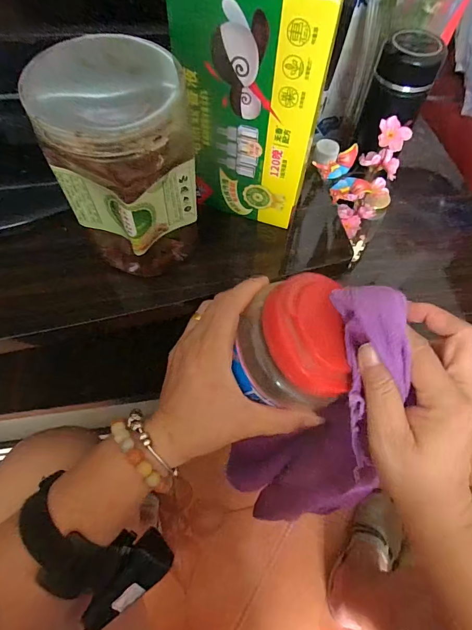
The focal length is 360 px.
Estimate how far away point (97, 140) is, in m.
0.234
